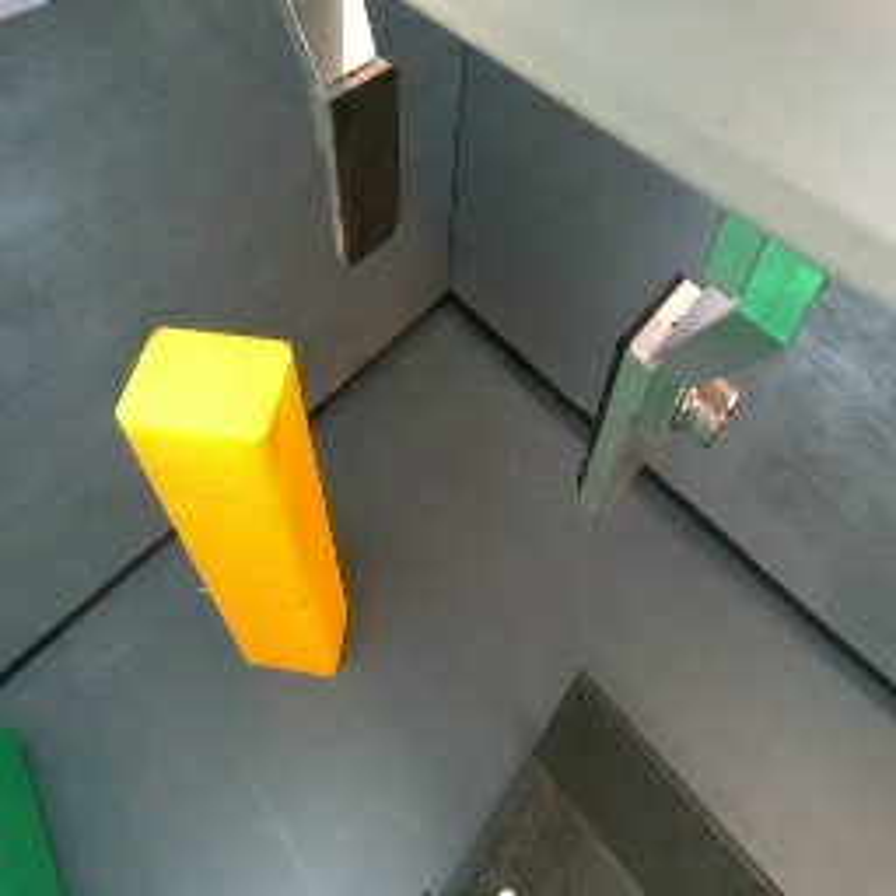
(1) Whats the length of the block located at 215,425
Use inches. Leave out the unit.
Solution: 5.6
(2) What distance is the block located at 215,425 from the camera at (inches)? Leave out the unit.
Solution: 6.6
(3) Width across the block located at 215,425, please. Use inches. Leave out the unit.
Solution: 2.1
